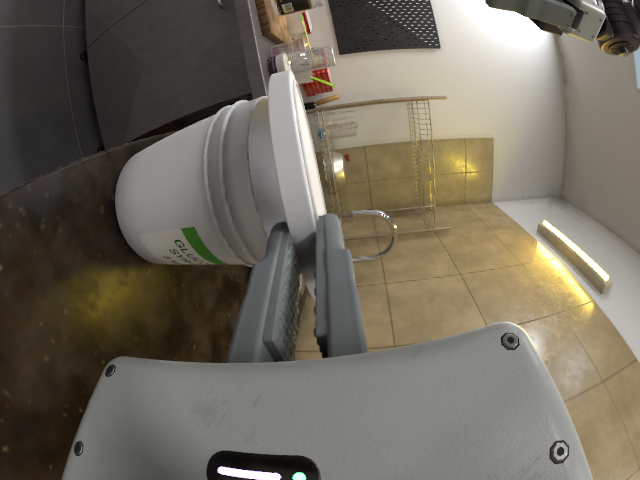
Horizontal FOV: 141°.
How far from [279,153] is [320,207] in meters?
0.089

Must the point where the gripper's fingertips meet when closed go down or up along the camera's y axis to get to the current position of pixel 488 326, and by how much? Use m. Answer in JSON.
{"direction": "down", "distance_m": 0.029}

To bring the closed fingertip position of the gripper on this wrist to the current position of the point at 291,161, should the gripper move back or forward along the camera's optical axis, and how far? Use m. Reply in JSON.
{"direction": "back", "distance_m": 0.039}

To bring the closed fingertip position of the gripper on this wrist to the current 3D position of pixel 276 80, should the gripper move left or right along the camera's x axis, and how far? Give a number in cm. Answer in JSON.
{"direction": "left", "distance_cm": 1.8}

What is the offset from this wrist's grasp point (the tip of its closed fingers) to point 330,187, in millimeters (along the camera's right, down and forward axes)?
(54, -227, 1014)

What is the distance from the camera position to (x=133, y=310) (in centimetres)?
22.1

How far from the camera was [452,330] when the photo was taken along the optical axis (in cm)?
67.7

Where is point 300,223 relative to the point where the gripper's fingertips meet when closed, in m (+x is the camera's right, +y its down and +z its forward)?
(-0.003, 0.004, -0.033)

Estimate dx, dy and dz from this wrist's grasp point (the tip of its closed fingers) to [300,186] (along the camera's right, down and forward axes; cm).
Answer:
(-0.2, -1.2, -3.8)

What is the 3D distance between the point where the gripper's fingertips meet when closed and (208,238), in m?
0.101

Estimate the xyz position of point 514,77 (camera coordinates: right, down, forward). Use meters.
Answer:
(1.152, -0.962, 1.013)

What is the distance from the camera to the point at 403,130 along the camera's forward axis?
129.1 cm

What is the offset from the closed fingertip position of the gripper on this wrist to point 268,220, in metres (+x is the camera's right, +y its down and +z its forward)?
(-0.060, -0.014, 0.181)

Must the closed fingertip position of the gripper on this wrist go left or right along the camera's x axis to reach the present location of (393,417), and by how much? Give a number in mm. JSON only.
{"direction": "right", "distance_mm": 18}

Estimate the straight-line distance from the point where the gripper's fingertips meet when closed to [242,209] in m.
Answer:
0.060

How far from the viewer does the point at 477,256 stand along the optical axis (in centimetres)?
96.1

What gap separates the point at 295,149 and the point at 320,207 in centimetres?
8.9

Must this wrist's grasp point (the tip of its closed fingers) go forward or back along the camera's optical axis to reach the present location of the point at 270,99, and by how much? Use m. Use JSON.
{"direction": "back", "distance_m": 0.033}

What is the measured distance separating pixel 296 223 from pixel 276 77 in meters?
0.086

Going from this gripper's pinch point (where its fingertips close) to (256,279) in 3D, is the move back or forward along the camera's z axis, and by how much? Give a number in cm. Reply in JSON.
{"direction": "back", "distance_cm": 5.5}
